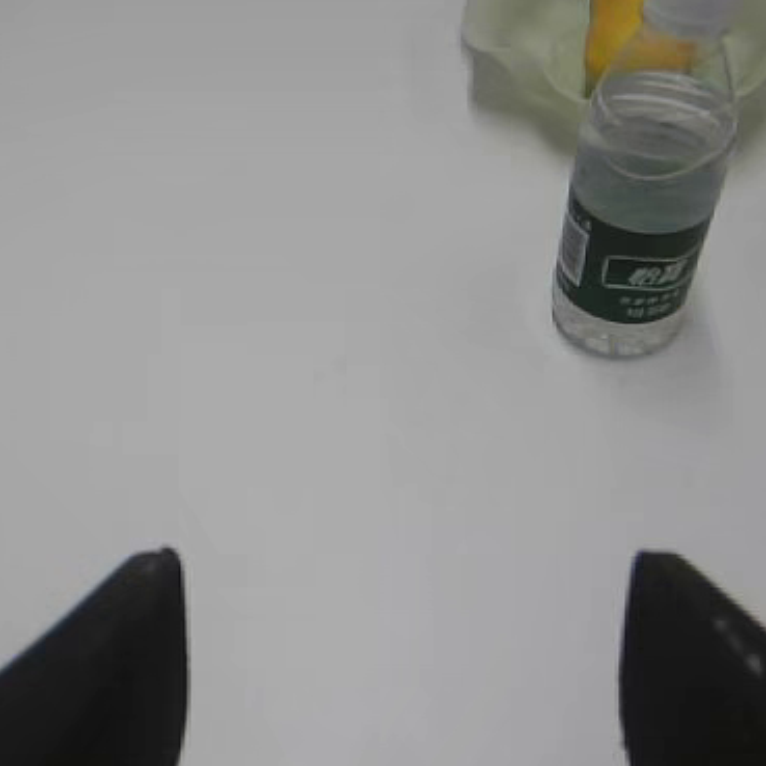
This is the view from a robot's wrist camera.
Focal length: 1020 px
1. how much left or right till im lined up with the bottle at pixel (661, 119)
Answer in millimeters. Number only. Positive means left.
-96
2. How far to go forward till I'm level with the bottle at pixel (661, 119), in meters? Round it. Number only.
0.27
